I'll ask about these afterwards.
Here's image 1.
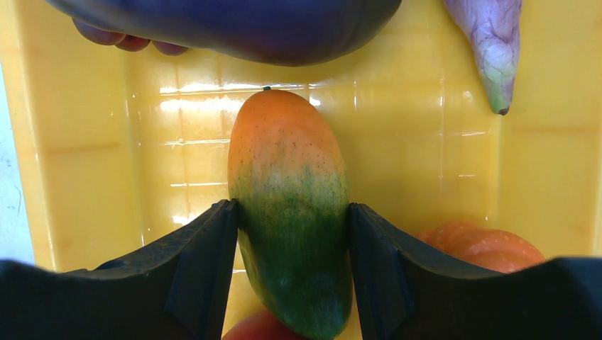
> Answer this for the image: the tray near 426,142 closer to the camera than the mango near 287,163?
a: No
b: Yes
a
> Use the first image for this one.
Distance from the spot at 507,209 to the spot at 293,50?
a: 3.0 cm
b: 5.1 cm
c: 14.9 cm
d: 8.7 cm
c
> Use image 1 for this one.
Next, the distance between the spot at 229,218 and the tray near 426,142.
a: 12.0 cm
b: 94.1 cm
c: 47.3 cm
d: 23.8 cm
a
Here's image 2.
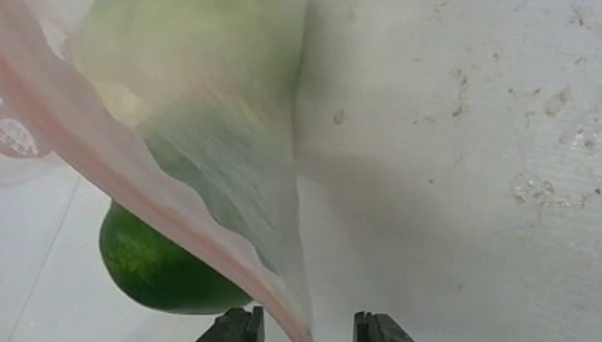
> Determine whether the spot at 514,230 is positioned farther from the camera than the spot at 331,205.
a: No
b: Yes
a
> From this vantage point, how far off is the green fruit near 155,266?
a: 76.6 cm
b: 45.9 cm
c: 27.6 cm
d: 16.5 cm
d
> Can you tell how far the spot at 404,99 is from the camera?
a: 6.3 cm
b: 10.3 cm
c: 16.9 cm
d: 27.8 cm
d
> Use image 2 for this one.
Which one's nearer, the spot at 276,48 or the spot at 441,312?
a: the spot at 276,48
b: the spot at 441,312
b
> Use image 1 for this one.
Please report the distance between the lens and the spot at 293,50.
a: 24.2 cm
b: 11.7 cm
b
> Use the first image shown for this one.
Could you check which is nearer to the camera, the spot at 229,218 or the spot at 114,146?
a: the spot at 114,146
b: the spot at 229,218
b
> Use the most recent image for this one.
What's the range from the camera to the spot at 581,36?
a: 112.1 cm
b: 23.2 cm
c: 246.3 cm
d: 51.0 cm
b
